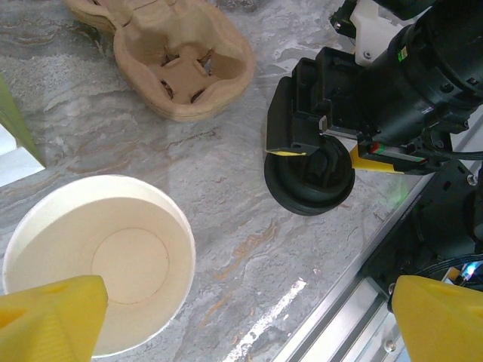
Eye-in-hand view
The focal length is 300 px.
A point one quarter of the way from the lid at (309, 188) toward the cardboard cup carrier at (181, 68) lies on which side of the lid at (309, 188), left or right?

Left

Ranked by vertical place in the image, with rank 1 nearest the top edge, which of the lid at (309, 188) or the cardboard cup carrier at (181, 68) has the higher-numbered rank?

The lid

If the image were flipped horizontally, which would be further left, the cardboard cup carrier at (181, 68) or the lid at (309, 188)?

The lid

Working up from the photo's lower edge, would the cardboard cup carrier at (181, 68) be met later than the lid at (309, 188)?

Yes

